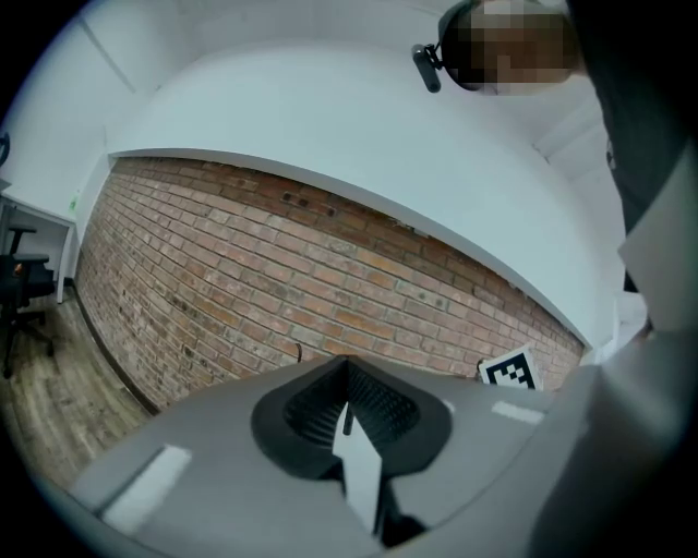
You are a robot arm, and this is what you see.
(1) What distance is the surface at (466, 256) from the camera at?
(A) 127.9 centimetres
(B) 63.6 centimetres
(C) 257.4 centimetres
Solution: (B)
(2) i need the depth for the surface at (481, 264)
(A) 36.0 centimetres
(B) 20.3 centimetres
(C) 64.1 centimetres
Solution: (C)
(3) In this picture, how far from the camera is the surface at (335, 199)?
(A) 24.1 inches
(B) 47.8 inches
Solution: (A)
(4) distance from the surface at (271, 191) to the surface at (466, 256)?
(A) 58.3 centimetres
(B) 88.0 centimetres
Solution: (B)
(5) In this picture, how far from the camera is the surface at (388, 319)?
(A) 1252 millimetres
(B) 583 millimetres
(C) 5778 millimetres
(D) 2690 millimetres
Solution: (B)
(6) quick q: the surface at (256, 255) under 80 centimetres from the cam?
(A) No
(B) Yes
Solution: (B)
